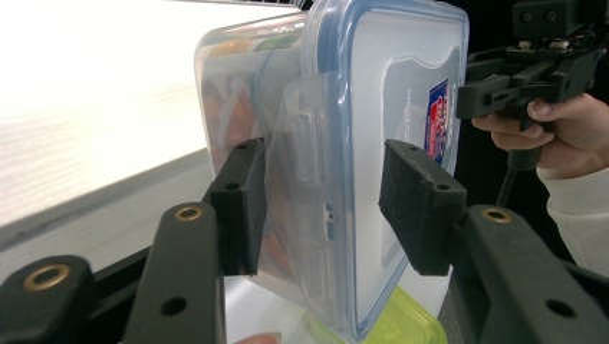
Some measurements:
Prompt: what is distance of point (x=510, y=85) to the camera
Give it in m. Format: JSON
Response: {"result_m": 0.23}

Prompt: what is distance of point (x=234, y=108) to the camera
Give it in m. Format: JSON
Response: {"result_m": 0.15}

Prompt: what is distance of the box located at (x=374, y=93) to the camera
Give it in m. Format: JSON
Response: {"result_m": 0.13}

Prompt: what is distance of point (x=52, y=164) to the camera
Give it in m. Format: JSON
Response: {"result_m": 0.32}

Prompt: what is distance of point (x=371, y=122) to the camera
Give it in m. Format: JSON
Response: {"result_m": 0.14}

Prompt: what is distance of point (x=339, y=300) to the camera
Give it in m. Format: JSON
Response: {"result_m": 0.14}

